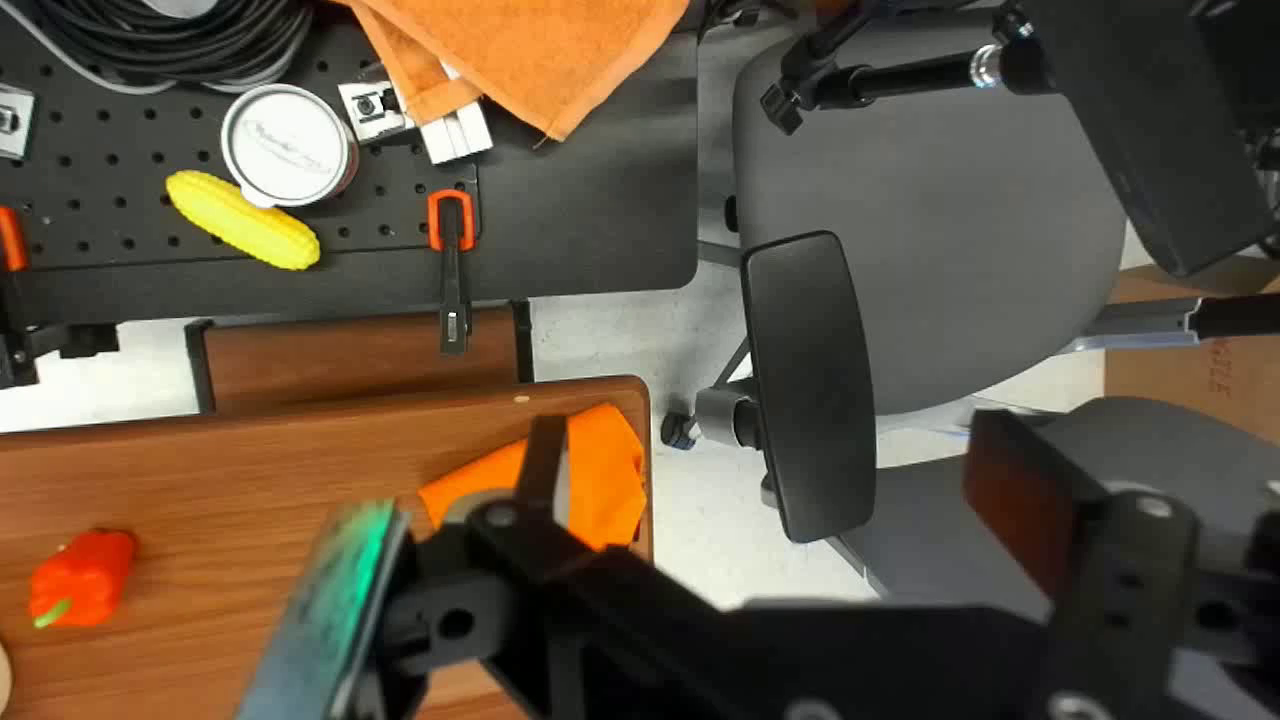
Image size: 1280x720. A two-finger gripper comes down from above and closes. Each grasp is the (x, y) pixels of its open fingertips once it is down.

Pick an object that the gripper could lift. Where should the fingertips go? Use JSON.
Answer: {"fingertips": [[427, 268], [481, 270]]}

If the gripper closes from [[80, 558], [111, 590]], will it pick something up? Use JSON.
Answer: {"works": false, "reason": "too_narrow"}

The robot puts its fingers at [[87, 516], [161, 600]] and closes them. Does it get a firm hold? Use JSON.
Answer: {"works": false, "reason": "slips"}

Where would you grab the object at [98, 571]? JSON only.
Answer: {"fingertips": [[35, 548], [139, 606]]}

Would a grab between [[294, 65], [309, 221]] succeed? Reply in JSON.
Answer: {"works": true}

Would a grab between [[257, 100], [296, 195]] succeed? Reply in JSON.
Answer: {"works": false, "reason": "too_narrow"}

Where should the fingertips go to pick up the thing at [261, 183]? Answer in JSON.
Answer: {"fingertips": [[294, 68], [298, 221]]}

